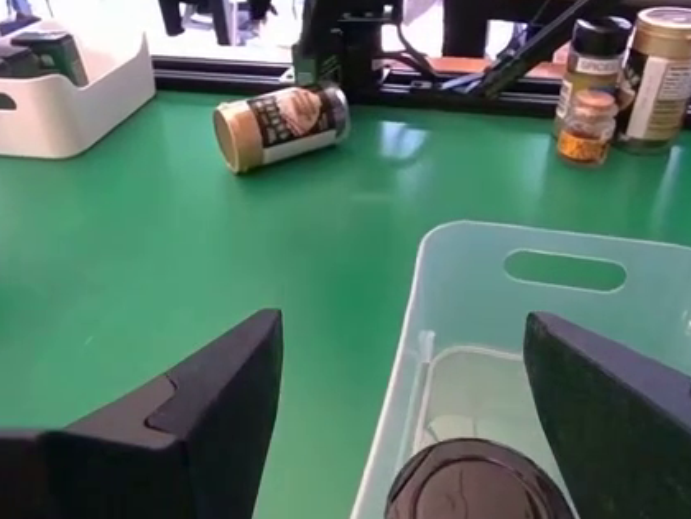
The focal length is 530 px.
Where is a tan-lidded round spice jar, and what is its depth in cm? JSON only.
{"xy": [280, 124], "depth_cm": 45.2}
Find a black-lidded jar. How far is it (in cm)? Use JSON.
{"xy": [602, 33], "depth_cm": 43.4}
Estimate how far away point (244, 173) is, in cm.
47.6
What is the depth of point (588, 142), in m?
0.450
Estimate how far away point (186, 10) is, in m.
2.718
